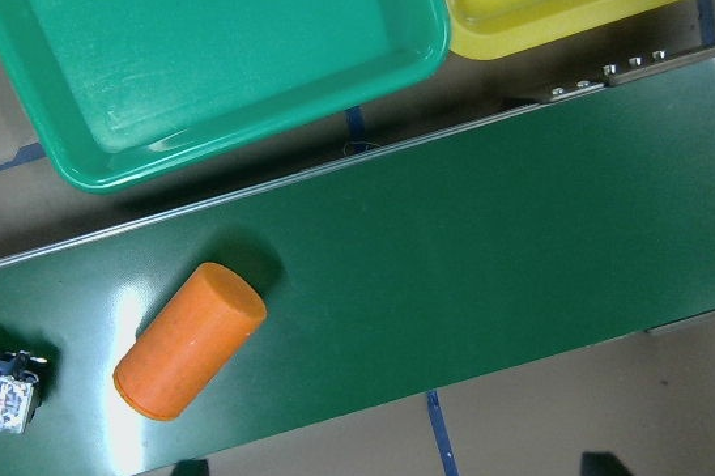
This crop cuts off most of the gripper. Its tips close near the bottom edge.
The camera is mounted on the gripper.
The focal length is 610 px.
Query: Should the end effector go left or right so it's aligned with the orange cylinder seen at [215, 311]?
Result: left
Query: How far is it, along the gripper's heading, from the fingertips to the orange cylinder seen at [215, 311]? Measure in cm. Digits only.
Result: 16.2
